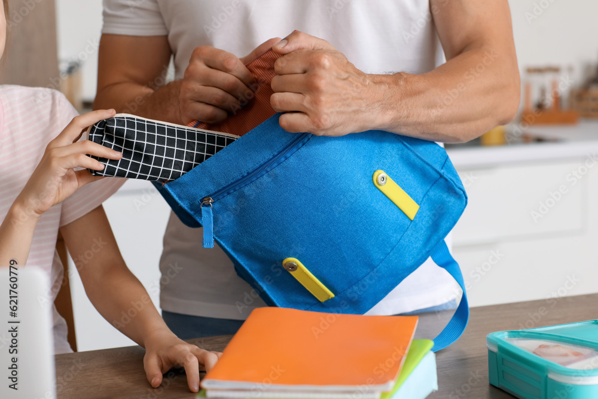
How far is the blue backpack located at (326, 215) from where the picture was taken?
99.3 cm

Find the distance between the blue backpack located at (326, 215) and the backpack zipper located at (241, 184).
10.3 cm

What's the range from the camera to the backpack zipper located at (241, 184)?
98.2 cm

